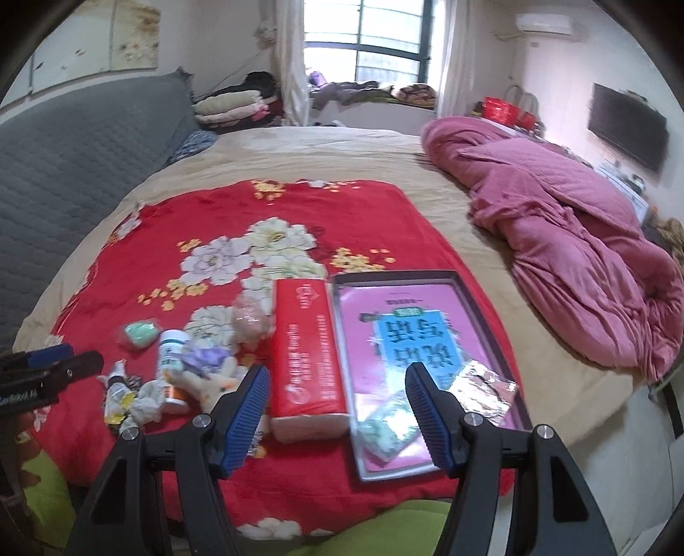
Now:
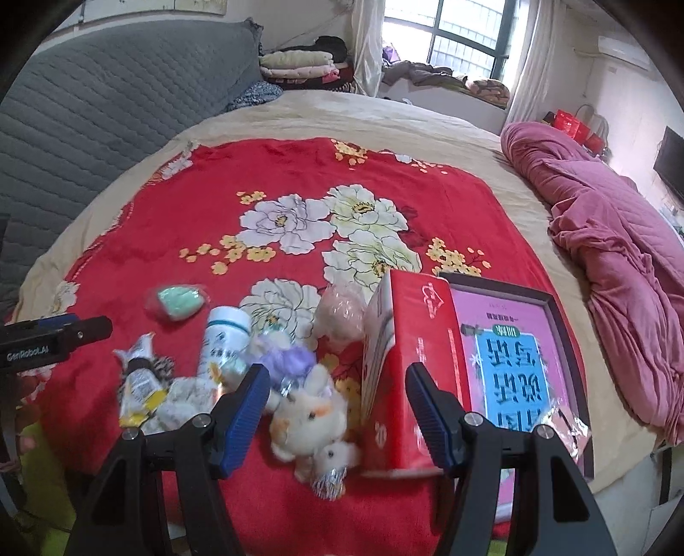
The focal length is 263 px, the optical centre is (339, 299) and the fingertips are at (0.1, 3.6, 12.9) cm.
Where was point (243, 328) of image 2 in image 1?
[184, 343]
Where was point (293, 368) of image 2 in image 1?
[210, 359]
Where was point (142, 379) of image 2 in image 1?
[118, 388]
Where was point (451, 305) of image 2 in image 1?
[323, 298]
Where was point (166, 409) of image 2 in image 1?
[134, 404]
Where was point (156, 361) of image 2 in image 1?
[128, 379]
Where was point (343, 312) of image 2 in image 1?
[247, 318]
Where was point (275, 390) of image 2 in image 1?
[199, 375]
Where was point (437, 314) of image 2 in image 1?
[312, 305]
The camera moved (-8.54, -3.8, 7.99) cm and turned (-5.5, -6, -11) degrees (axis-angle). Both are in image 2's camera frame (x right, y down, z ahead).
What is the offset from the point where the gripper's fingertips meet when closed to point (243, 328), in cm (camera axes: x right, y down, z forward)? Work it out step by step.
In image 1: (184, 343)
Lens distortion: noticeable, but triangulation still works here
Corrected for the turn = (184, 343) rotated by (5.5, 6, 11) degrees = (217, 290)
Disparity in y = 290 − 328 = -38 px
Pixels from centre = 290 − 299 = -9 px
Depth = (focal length × move down − pixels from centre × move ahead) / disparity = (263 × (-3.8) − (-9) × 7.99) / (-38) = (-999.4 − (-71.91)) / (-38) = -927.49 / (-38) = 24.4 cm
Right of the camera ≈ -9.3 cm
Down from the camera ≈ 2.9 cm
From the fingertips = (right, down, depth) − fingertips = (-9.3, 2.9, 24.4) − (0.1, 3.6, 12.9) = (-9.4, -0.7, 11.5) cm
Would the fingertips close on that exact spot? no
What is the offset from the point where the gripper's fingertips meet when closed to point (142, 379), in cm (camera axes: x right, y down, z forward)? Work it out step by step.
In image 1: (118, 388)
Lens distortion: noticeable, but triangulation still works here
Corrected for the turn = (118, 388) rotated by (5.5, 6, 11) degrees = (156, 318)
Disparity in y = 318 − 379 = -61 px
Pixels from centre = 318 − 299 = 19 px
Depth = (focal length × move down − pixels from centre × move ahead) / disparity = (263 × (-3.8) − 19 × 7.99) / (-61) = (-999.4 − 151.81) / (-61) = -1151.21 / (-61) = 18.9 cm
Right of the camera ≈ -18.7 cm
Down from the camera ≈ 7.6 cm
From the fingertips = (right, down, depth) − fingertips = (-18.7, 7.6, 18.9) − (0.1, 3.6, 12.9) = (-18.8, 4.0, 6.0) cm
Would the fingertips close on that exact spot? no
